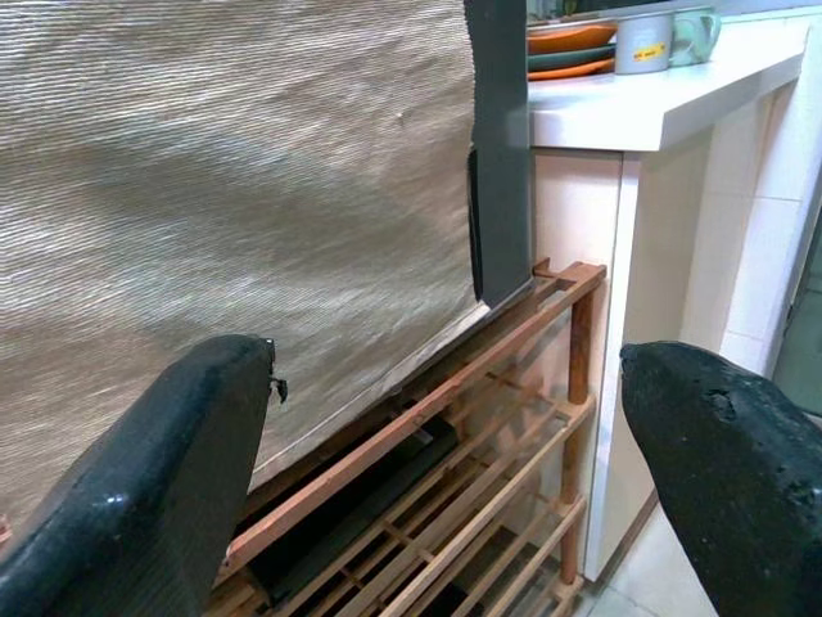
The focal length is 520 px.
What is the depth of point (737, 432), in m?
0.068
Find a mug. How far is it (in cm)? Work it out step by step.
Position in the image: (642, 41)
Edges: (617, 44), (671, 44)
Span in pixels = 671 - 617 = 54 px
Real span ~ 8.3 cm
Distance from the camera = focal length * real span / span in pixels = 520 * 8.3 / 54 = 79.9 cm
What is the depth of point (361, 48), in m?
0.282
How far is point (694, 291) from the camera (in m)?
0.816
